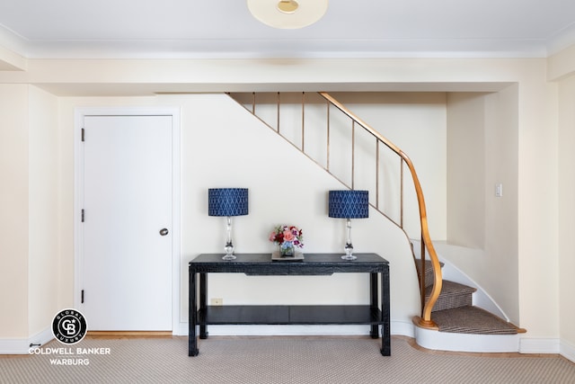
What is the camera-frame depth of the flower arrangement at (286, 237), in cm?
284.0
